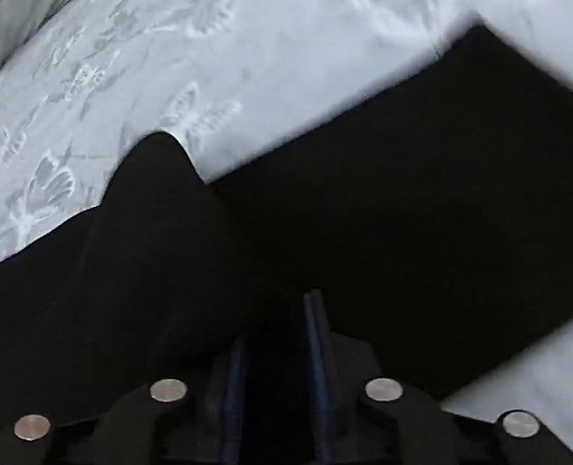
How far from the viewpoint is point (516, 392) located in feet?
0.293

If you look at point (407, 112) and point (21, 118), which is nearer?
point (407, 112)

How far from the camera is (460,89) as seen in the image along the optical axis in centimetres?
13.6

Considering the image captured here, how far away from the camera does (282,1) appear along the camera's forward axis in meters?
0.227

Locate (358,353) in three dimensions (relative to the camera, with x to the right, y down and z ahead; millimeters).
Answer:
(15, 25, 89)

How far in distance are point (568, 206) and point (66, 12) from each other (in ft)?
2.597

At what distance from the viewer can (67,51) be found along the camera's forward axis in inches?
18.57

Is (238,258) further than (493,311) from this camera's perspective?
Yes

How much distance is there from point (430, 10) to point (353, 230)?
0.104 metres

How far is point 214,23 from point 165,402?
24.6 centimetres

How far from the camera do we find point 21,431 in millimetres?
63

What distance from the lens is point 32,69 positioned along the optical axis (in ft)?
1.782

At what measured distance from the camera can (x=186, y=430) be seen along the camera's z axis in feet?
0.237

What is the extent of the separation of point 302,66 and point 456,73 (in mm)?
73

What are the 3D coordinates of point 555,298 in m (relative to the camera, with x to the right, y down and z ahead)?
(0.064, 0.017, 0.093)

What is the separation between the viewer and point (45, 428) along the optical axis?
6.4 cm

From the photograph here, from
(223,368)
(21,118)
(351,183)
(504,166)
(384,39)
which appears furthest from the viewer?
(21,118)

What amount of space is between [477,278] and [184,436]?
78 millimetres

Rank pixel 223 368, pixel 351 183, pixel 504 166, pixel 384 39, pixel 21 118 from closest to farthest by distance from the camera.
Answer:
pixel 223 368 < pixel 504 166 < pixel 351 183 < pixel 384 39 < pixel 21 118

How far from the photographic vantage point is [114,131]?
25.7 centimetres

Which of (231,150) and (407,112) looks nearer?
(407,112)

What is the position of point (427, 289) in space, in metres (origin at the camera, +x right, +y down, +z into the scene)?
(0.036, 0.015, 0.112)

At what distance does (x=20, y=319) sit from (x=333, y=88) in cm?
20.1
